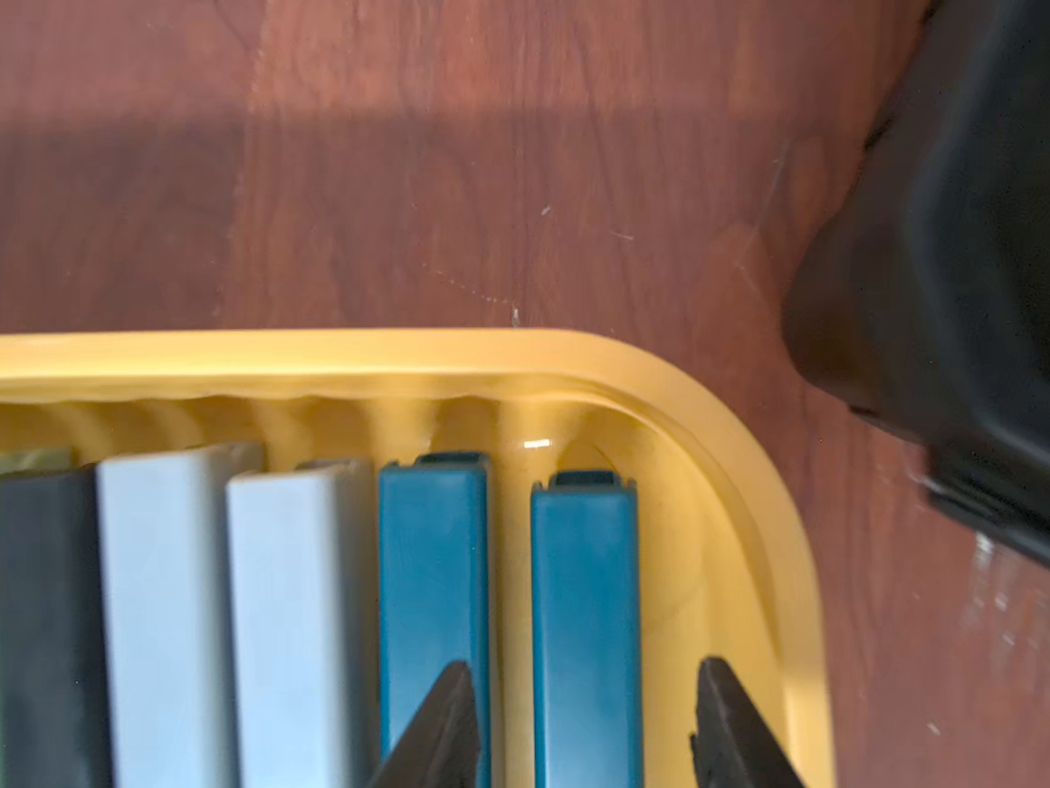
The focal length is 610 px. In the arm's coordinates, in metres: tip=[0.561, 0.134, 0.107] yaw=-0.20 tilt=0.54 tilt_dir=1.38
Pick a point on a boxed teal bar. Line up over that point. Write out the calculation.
Boxed teal bar: pixel (587, 510)
Spot straight below the gripper: (600, 592)
Offset right in the image ~ -0.003 m
Offset up in the image ~ 0.019 m
Image right, in the arm's axes = (cos(yaw), sin(yaw)) = (cos(-0.20), sin(-0.20)) = (0.980, -0.199)
Image up, in the arm's axes = (-sin(yaw), cos(yaw)) = (0.199, 0.980)
Move = offset right * image right + offset up * image up = -0.003 * (0.980, -0.199) + 0.019 * (0.199, 0.980) = (0.001, 0.019) m
New position = tip + move = (0.561, 0.134) + (0.001, 0.019) = (0.562, 0.153) m
Length of the move = sqrt(0.001**2 + 0.019**2) = 0.019 m
Lined up to begin with (within 0.02 m)? 0.019 < 0.02, so yes
